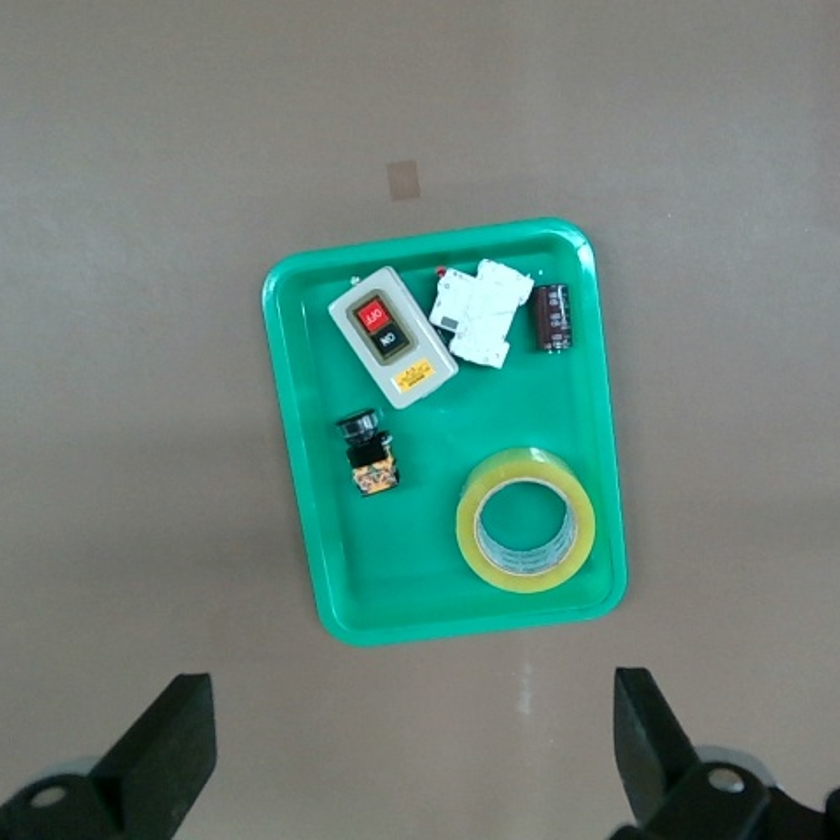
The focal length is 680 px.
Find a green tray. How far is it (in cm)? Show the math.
Location: (391, 573)
Endpoints: (422, 236), (476, 633)
Apparent span = √((476 − 422)² + (633 − 236)²) = 401 px
Real span ≈ 33.2 cm
Depth = focal length × real span ÷ apparent span = 680 × 33.2 ÷ 401 = 56.3 cm
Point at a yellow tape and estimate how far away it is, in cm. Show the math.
Location: (534, 569)
Endpoints: (525, 448), (525, 592)
Apparent span = 592 − 448 = 144 px
Real span ≈ 11.5 cm
Depth = focal length × real span ÷ apparent span = 680 × 11.5 ÷ 144 = 54.3 cm
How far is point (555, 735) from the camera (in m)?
0.624
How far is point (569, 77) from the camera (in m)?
0.524
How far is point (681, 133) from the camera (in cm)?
52.9
